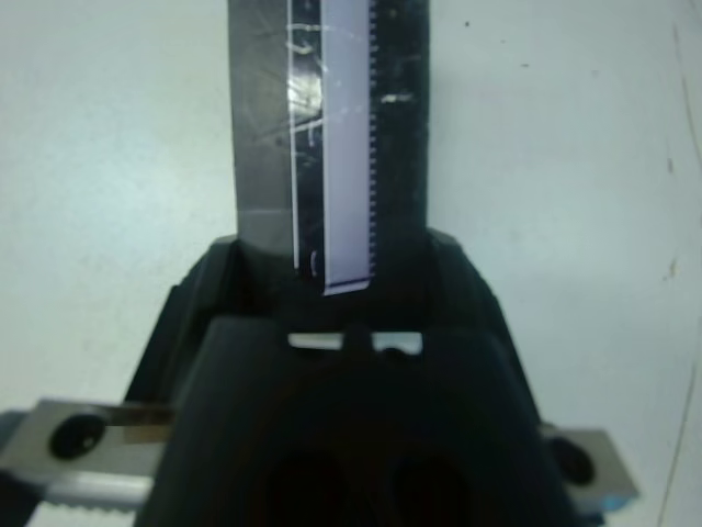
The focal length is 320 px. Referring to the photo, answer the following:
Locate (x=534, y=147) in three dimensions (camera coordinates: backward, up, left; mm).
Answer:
(-143, 52, -89)

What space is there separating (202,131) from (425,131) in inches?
3.41

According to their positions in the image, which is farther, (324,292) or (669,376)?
(669,376)

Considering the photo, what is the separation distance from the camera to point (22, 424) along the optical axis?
0.163 ft

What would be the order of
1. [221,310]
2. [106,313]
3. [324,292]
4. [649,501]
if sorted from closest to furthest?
[221,310] → [324,292] → [106,313] → [649,501]

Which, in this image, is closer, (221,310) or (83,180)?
(221,310)

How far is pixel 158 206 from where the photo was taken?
0.12m

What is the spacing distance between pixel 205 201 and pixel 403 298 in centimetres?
8.4

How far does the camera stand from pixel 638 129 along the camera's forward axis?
148 mm

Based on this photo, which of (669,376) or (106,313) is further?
(669,376)

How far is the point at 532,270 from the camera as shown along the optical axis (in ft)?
0.46

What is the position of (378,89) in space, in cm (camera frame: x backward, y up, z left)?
(-9.0, 4.9, -1.2)

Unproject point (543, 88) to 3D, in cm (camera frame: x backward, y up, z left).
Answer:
(-14.4, 8.0, -9.4)

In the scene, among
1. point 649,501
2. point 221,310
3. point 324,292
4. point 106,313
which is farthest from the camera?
point 649,501

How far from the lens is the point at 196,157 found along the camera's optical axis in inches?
4.97

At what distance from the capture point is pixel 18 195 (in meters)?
0.12

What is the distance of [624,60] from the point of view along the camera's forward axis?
148 mm

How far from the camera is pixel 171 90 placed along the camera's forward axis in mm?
127

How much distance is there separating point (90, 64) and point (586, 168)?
212mm

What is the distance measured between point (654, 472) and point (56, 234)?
27.5cm

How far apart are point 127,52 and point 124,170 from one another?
48 mm

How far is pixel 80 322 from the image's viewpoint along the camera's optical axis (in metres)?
0.12

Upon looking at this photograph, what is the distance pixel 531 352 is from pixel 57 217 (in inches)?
7.71
